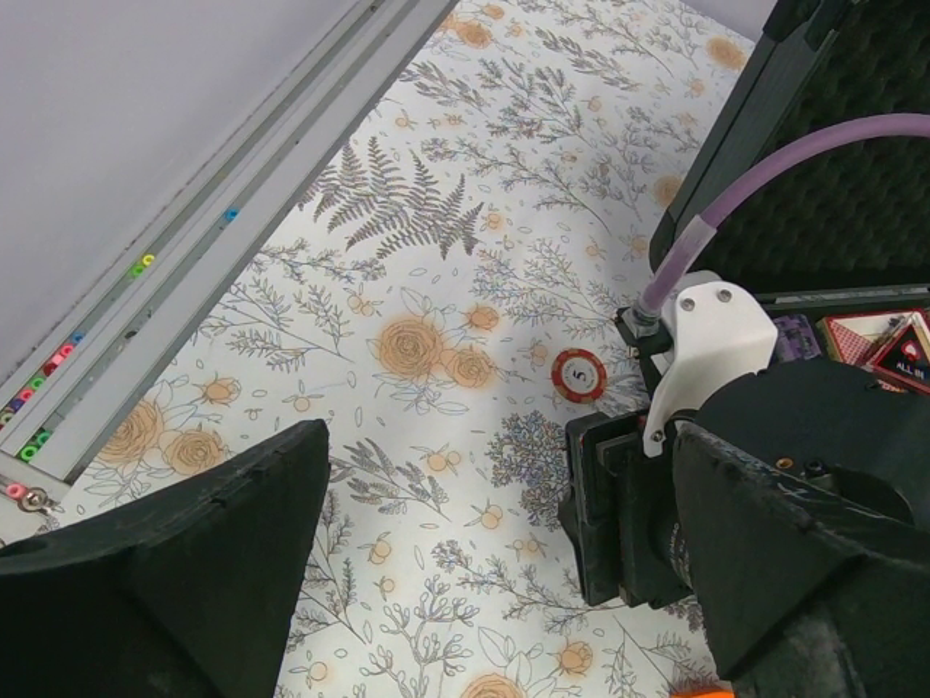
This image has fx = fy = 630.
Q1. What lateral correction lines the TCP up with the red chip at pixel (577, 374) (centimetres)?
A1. Right by 5.1 centimetres.

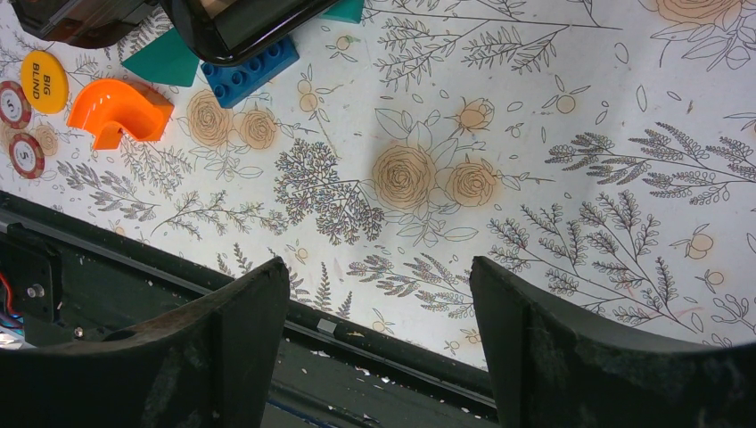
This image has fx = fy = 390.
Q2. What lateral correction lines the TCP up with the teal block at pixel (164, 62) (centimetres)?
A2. Left by 14.2 centimetres.

